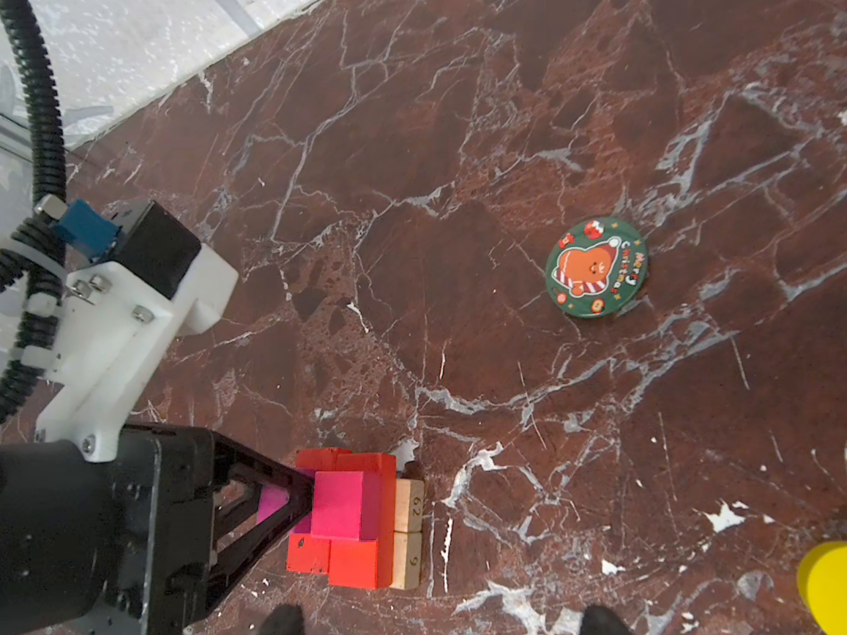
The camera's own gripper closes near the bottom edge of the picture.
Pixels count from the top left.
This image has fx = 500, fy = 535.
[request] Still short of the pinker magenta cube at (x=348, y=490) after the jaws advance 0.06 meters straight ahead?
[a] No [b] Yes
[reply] [b] Yes
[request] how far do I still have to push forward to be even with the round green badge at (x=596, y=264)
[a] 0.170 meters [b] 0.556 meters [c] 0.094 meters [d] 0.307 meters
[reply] [a] 0.170 meters
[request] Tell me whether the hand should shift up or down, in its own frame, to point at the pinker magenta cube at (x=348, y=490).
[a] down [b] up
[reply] [a] down
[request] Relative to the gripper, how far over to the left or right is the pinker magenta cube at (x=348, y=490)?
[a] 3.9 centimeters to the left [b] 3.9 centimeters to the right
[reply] [a] 3.9 centimeters to the left
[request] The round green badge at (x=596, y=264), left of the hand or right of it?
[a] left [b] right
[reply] [b] right
